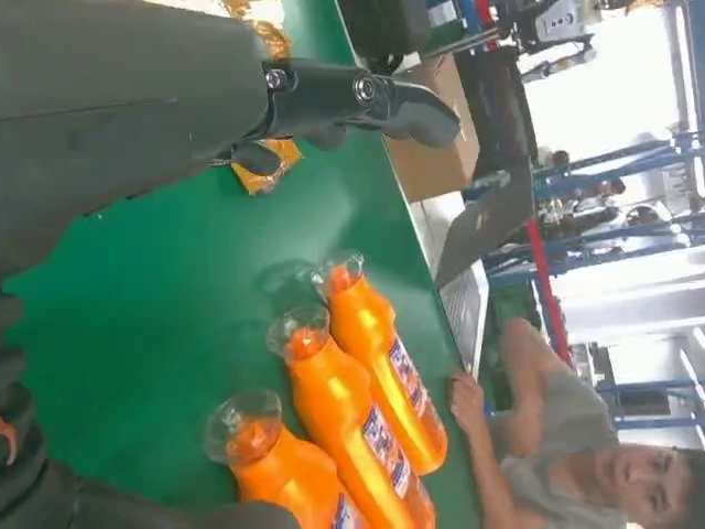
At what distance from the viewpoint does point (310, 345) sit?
401 millimetres

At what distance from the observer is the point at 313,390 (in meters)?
0.400

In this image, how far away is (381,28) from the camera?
0.865m

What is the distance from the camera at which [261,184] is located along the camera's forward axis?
0.435 metres

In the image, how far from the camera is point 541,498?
0.920 meters
